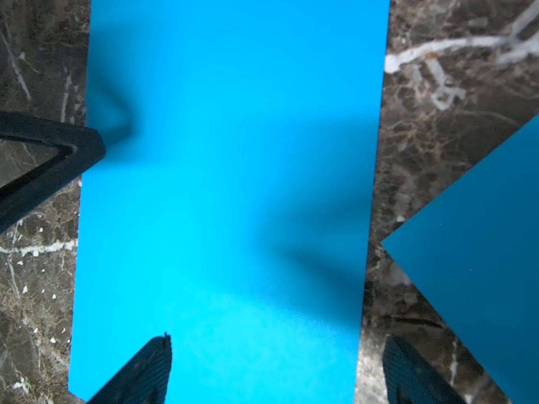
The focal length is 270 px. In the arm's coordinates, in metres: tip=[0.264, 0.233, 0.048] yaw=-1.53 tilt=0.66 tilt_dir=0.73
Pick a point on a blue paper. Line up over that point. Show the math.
Blue paper: at (533, 254)
Where the gripper would land: (312, 307)
Error right in the image ≈ 0.082 m
Error up in the image ≈ 0.031 m
Image right, in the arm's axes = (cos(yaw), sin(yaw)) = (cos(-1.53), sin(-1.53)) = (0.041, -0.999)
Image up, in the arm's axes = (-sin(yaw), cos(yaw)) = (0.999, 0.041)
Move = error right × image right + error up × image up = 0.082 × (0.041, -0.999) + 0.031 × (0.999, 0.041) = (0.034, -0.081) m
Target = tip + move = (0.264, 0.233) + (0.034, -0.081) = (0.298, 0.152) m
Length of the move = √(0.034² + (-0.081)²) = 0.088 m
Lined up before moving (within 0.02 m)? 0.088 ≥ 0.02, so no
